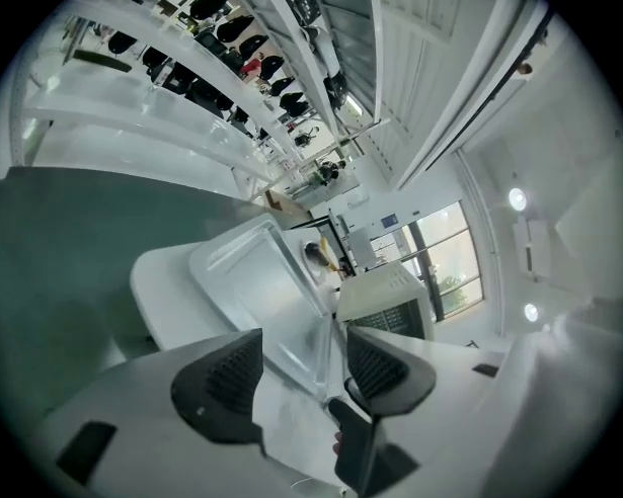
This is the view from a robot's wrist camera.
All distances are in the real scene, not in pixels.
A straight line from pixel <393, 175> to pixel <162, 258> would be 447.9 centimeters long.
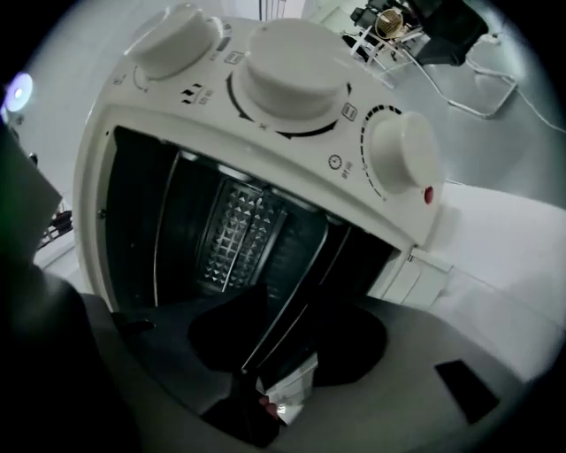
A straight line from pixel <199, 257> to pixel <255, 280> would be 15.7 centimeters long.
